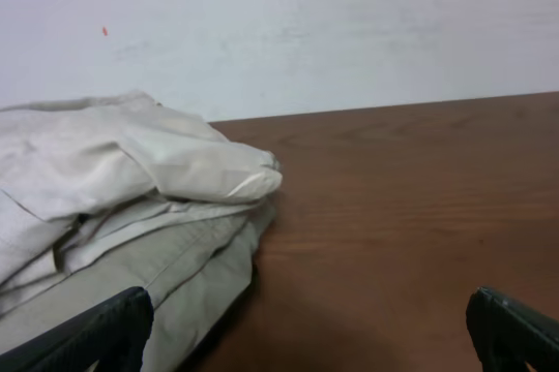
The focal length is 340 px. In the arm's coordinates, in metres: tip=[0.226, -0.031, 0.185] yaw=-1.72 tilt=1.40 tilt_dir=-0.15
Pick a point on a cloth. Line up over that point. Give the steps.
Cloth: pixel (80, 155)
Where the gripper would land: below the picture
Gap right in the picture ≈ -0.145 m
Gap up in the picture ≈ 0.123 m
Picture right, in the arm's axes = (cos(yaw), sin(yaw)) = (cos(-1.72), sin(-1.72)) = (-0.149, -0.989)
Picture up, in the arm's axes = (-sin(yaw), cos(yaw)) = (0.989, -0.149)
Move = gap right * picture right + gap up * picture up = -0.145 * (-0.149, -0.989) + 0.123 * (0.989, -0.149) = (0.143, 0.125) m
Goal = tip + move = (0.226, -0.031) + (0.143, 0.125) = (0.369, 0.094) m
Distance to move = sqrt(0.143^2 + 0.125^2) = 0.190 m
Lined up before the move (within 0.02 m)? 0.190 >= 0.02, so no
